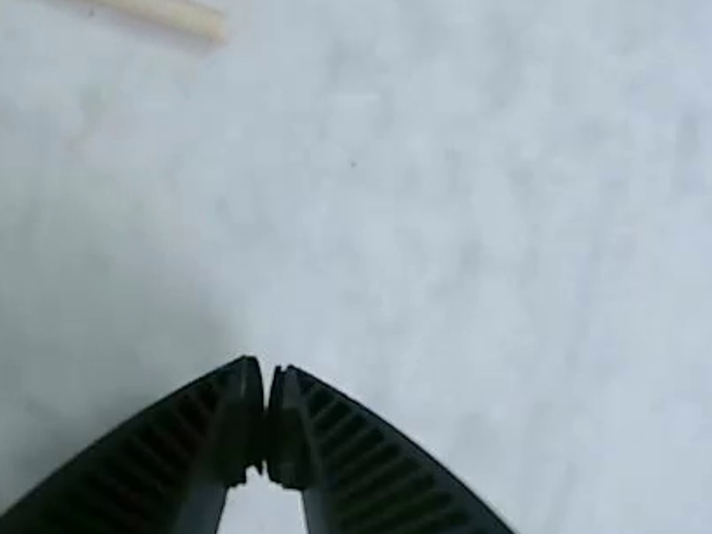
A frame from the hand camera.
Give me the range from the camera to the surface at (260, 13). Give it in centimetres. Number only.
16.9
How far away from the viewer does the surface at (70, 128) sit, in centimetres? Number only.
15.5
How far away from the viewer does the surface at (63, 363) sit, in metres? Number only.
0.152
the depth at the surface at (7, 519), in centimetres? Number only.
9.0
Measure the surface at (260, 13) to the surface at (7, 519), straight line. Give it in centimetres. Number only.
11.8
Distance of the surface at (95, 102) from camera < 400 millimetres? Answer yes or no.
Yes.
